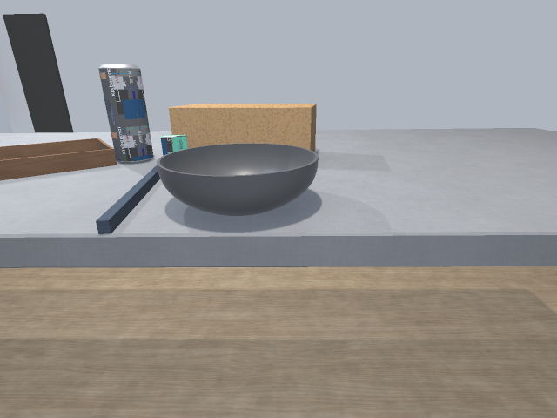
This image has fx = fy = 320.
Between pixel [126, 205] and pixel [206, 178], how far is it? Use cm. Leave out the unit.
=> 9.5
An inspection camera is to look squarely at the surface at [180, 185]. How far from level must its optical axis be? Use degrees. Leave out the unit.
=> 8
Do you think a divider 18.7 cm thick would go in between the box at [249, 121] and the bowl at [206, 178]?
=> no
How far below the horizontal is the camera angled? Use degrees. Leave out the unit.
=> 21
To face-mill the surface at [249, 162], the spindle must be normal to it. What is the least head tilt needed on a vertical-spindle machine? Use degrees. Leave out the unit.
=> 62
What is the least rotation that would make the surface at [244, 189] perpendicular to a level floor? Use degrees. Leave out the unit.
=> 9
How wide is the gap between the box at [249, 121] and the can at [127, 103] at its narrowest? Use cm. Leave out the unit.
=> 3.1
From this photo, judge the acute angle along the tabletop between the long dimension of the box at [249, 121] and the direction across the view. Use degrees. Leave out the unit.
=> 11
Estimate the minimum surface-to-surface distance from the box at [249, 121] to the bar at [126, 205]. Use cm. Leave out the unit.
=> 0.8
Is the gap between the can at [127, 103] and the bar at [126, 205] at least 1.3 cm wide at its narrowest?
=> yes
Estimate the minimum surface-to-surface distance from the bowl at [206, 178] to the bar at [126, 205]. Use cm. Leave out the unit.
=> 3.3
